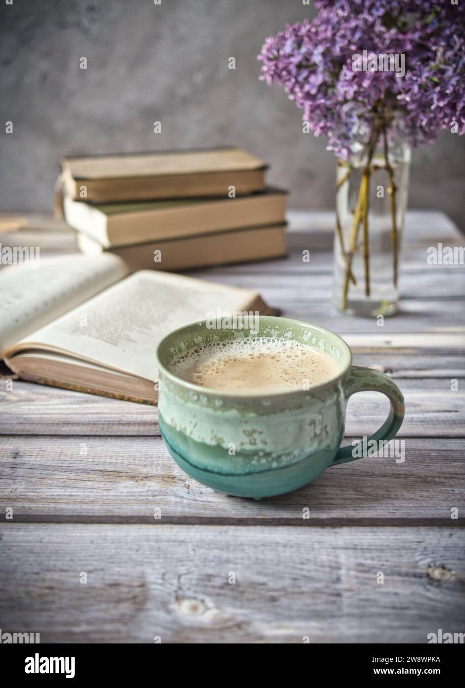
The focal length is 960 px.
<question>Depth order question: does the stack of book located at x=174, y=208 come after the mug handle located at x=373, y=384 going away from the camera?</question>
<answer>Yes.</answer>
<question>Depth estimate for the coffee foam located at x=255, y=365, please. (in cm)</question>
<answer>Around 50.3 cm.</answer>
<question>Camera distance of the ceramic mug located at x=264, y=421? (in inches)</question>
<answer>Around 17.7 in.</answer>
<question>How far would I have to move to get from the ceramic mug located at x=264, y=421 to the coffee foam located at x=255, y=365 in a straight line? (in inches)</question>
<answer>Around 2.3 in.</answer>
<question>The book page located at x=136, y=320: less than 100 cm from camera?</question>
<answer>Yes.</answer>
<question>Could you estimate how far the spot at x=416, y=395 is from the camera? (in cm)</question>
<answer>Around 59.0 cm.</answer>
